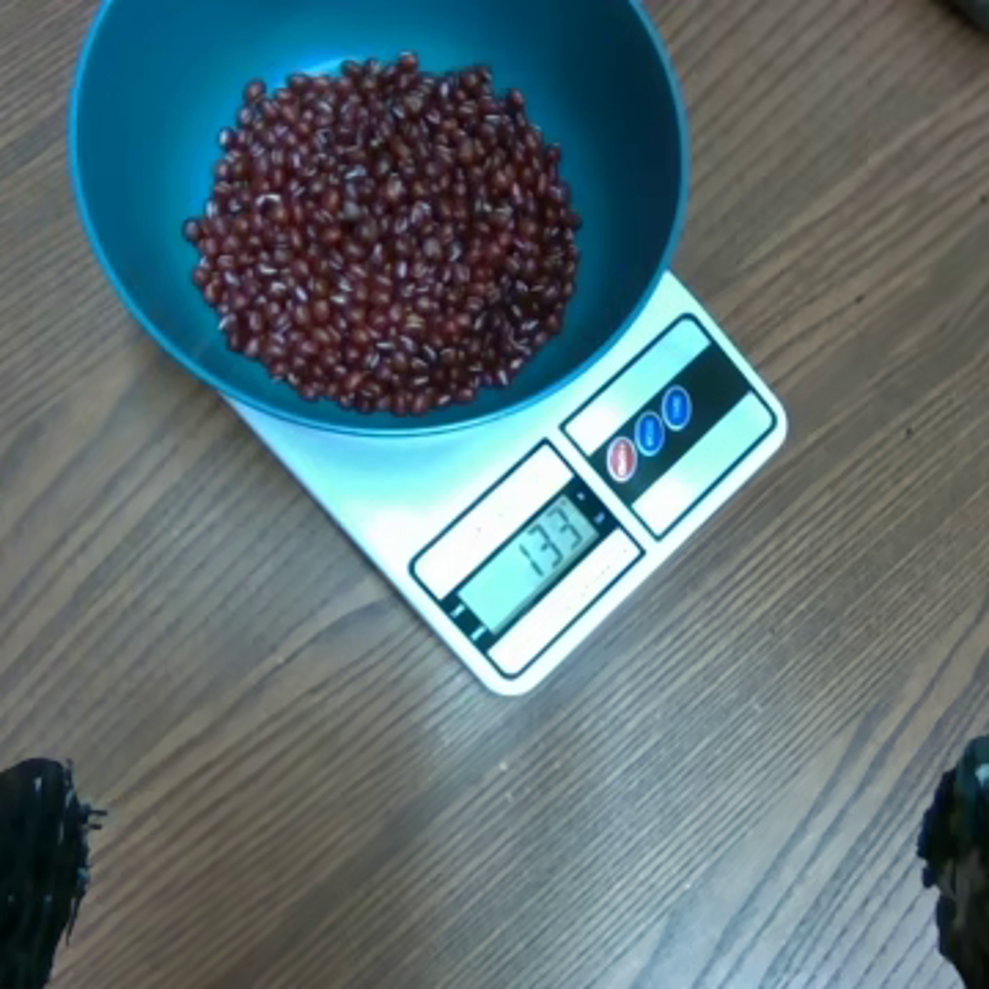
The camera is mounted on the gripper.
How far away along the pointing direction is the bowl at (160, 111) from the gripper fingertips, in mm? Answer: 219mm
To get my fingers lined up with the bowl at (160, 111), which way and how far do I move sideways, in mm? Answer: left: 108mm
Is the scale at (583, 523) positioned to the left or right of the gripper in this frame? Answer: right
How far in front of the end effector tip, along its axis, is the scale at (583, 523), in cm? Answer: 21.1cm
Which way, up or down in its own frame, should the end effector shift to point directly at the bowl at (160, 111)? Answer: up
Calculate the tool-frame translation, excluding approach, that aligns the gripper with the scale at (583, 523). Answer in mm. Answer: right: 22mm; down: 77mm
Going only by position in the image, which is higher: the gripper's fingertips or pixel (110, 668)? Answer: pixel (110, 668)
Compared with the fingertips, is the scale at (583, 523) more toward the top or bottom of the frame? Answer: top
